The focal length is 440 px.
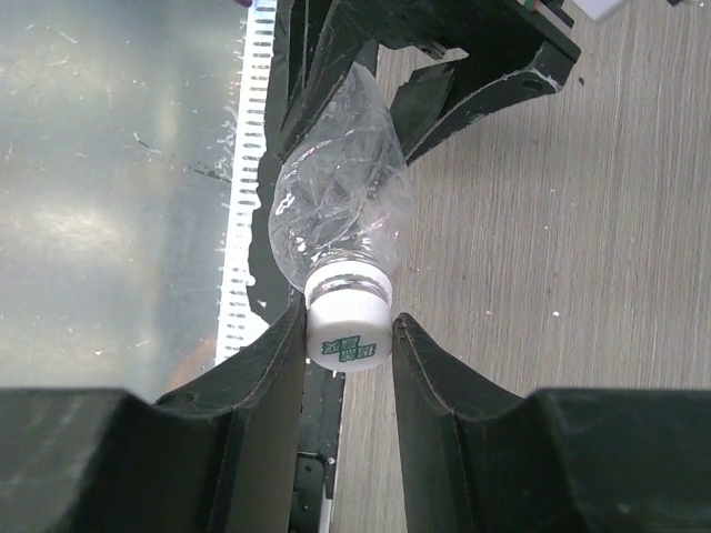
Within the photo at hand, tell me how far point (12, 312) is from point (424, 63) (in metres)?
0.48

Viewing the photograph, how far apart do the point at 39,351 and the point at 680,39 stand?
682mm

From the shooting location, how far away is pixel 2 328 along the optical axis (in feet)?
1.46

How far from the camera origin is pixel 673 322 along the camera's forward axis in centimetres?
39.3

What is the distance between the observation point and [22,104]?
0.43 m

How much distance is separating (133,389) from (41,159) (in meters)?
0.25

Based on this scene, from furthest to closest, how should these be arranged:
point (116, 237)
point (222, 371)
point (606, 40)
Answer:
point (116, 237) > point (606, 40) > point (222, 371)

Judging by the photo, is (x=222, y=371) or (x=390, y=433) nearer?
(x=222, y=371)

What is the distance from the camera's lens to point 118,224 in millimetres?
430

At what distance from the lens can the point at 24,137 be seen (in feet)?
1.43

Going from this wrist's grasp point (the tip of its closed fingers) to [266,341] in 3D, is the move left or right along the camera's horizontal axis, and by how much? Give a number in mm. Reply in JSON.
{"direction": "left", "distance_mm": 20}

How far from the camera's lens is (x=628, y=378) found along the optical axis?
0.40 meters

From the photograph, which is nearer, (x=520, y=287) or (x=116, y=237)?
(x=520, y=287)

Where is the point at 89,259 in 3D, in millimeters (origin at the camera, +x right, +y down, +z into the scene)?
(-269, -7, 434)

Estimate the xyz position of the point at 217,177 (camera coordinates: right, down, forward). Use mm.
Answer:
(-136, -86, 421)

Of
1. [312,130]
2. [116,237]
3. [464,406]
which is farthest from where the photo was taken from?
[116,237]

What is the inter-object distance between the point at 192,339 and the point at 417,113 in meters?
0.32

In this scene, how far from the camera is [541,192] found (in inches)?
15.70

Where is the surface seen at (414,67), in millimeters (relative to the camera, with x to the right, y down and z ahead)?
(54, -185, 403)

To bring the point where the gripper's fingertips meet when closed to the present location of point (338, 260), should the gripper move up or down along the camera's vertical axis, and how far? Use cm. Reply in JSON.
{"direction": "up", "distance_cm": 2.0}

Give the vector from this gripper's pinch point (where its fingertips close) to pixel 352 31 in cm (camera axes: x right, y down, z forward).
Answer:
(0.1, -10.7, 1.5)

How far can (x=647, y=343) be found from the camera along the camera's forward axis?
0.40 meters

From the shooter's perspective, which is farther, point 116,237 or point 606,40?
point 116,237

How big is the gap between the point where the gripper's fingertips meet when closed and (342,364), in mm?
16

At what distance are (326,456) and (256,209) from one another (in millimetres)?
251

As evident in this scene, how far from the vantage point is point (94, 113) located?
429 millimetres

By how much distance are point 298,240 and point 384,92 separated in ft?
0.91
